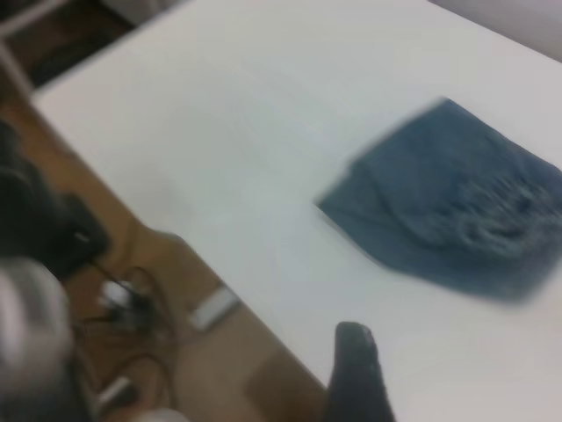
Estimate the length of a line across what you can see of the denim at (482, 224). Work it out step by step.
Physical span ~ 26.1 cm
Opposite edges: (368, 151), (551, 268)
Span in pixels = sqrt((551 - 368)**2 + (268 - 151)**2) = 217 px
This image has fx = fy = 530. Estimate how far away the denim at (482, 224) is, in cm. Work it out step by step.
Distance from the camera = focal length * physical span / span in pixels = 530 * 26.1 / 217 = 63.7 cm
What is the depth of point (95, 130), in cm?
85.0
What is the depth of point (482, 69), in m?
0.783
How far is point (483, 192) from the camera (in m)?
0.651
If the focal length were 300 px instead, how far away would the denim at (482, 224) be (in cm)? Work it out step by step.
Distance from the camera = focal length * physical span / span in pixels = 300 * 26.1 / 217 = 36.1 cm
